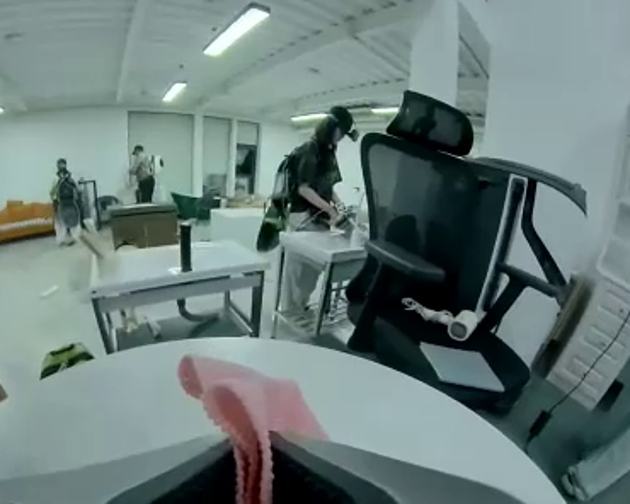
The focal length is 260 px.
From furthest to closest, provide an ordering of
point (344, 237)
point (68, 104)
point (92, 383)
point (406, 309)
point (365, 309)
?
point (68, 104) > point (344, 237) > point (406, 309) > point (365, 309) > point (92, 383)

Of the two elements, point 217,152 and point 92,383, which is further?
point 217,152

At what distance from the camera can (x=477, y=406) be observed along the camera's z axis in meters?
0.576

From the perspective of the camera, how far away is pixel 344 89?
4.338 metres

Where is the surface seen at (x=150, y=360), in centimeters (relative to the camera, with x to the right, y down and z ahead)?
(-15.5, 10.1, 19.7)

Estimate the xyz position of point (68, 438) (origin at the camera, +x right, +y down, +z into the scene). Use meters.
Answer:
(-0.171, 0.128, 0.097)

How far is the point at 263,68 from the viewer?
135.43 inches

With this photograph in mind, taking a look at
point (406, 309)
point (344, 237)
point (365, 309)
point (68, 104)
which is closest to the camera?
point (365, 309)

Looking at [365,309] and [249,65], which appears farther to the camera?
[249,65]

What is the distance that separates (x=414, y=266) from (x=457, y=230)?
0.676 meters

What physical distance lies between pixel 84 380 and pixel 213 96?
214.39 inches

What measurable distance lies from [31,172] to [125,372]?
575.5 centimetres

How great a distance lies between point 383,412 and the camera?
0.644ft

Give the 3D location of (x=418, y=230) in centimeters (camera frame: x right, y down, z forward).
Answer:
(38.3, -8.5, 97.3)

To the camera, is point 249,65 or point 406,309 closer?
point 406,309

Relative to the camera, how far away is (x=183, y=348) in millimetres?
225

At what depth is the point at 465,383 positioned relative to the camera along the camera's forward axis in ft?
1.904

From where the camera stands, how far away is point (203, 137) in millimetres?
4981

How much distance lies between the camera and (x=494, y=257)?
105.4 cm

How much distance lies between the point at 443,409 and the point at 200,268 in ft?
2.927

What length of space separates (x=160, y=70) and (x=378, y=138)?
4108 millimetres

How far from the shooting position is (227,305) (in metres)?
1.353

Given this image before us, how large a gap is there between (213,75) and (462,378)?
480.1 centimetres
